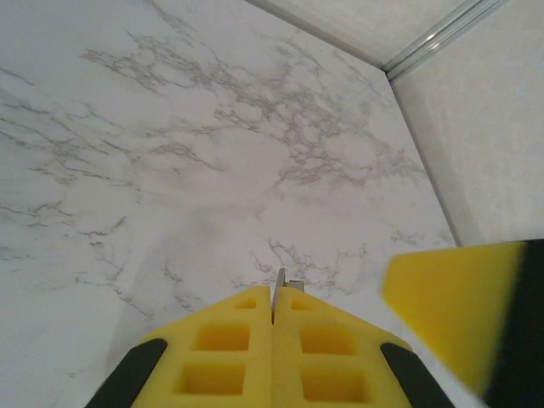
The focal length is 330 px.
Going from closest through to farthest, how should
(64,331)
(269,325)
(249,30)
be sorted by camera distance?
(269,325) → (64,331) → (249,30)

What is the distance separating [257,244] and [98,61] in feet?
0.653

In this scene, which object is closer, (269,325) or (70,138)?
(269,325)

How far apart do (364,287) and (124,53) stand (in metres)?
0.328

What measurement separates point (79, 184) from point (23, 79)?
0.082 metres

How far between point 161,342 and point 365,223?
37.7 centimetres

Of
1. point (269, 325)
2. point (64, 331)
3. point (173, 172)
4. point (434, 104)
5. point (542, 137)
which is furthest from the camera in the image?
point (434, 104)

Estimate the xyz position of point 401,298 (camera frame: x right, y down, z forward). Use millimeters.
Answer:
(36, 27, 92)

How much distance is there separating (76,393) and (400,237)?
0.401m

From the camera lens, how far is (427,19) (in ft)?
2.025

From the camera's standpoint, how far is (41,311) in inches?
7.12

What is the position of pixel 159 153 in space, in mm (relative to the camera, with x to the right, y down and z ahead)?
(-90, -40, 267)

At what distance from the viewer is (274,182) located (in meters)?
0.339

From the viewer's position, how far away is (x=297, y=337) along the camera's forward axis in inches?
2.62

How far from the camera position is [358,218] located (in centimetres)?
40.9

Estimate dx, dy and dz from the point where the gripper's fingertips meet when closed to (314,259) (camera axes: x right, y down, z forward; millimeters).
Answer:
(42, 27, 236)

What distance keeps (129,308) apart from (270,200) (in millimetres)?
162

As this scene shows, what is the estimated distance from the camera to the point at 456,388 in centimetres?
39.9

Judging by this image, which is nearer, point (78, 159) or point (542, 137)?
point (78, 159)

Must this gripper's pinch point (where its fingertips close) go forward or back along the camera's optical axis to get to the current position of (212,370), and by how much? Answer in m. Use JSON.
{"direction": "back", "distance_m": 0.037}

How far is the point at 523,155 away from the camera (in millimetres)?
546

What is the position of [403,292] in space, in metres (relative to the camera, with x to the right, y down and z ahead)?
(0.037, 0.025, 0.092)

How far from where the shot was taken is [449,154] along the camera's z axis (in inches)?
24.94

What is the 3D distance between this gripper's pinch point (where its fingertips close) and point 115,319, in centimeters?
14.9

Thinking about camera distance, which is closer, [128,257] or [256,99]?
[128,257]

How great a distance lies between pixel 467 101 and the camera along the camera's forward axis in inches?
24.21

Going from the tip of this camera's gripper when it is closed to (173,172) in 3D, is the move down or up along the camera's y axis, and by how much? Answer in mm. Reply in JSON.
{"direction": "up", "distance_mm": 54}
